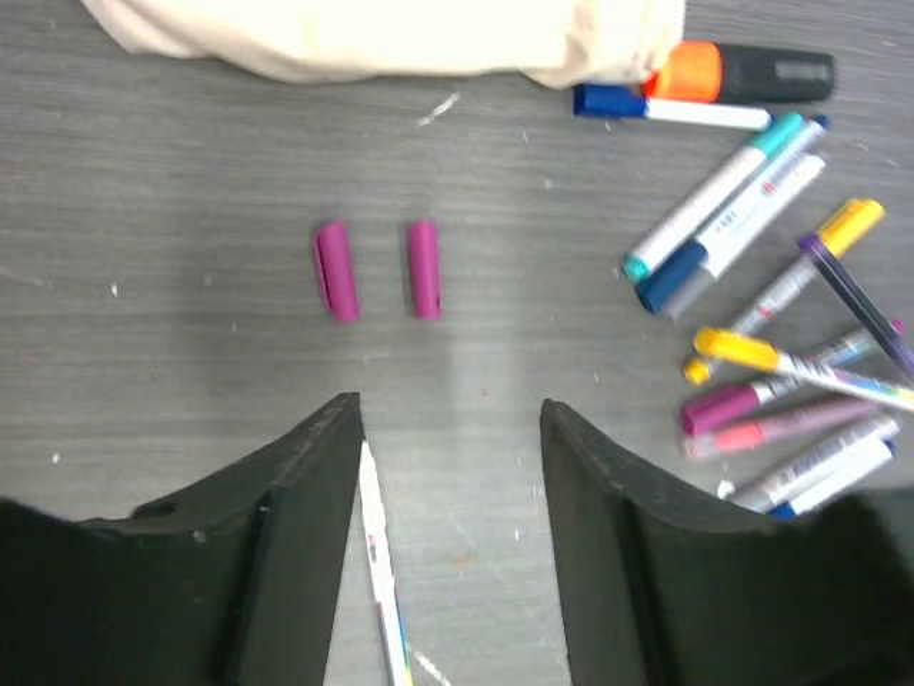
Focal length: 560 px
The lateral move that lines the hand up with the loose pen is 3.4 centimeters to the left.
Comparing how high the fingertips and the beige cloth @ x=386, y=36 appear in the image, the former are lower.
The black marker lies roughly 24.4 centimeters from the fingertips.
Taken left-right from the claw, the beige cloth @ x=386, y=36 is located 2.6 centimeters to the left.
